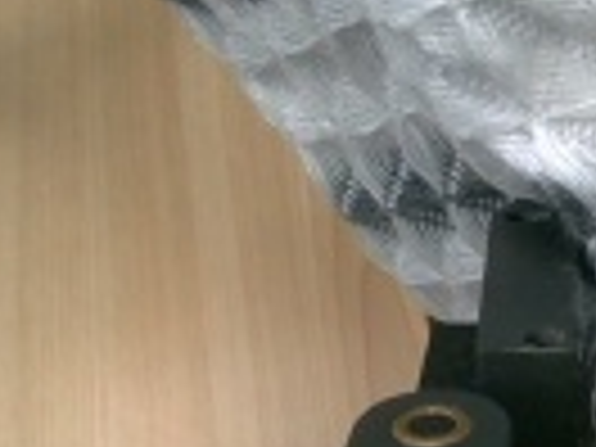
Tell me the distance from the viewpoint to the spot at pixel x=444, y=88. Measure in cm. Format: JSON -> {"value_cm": 8.9}
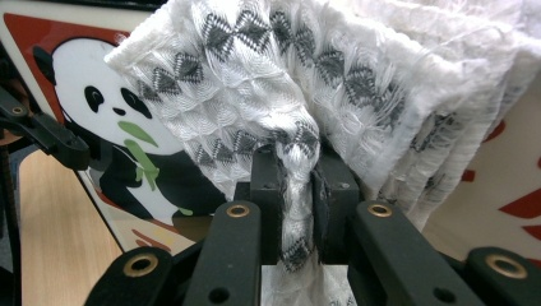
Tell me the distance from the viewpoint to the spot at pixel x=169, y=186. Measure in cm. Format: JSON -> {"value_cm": 16.8}
